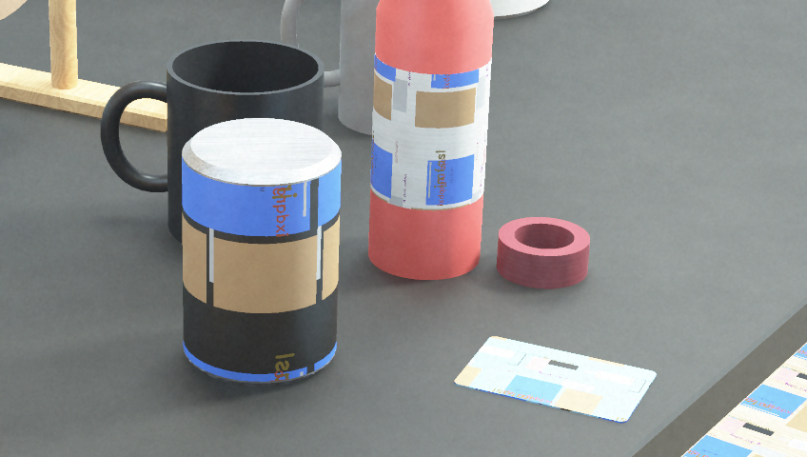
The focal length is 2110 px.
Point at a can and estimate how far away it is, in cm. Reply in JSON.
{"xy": [260, 250], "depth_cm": 96.3}
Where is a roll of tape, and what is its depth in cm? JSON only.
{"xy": [542, 252], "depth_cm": 109.9}
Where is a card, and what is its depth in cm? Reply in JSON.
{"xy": [557, 379], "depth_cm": 101.3}
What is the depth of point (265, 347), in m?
0.984
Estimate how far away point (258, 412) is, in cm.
97.5
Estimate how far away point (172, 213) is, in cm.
113.9
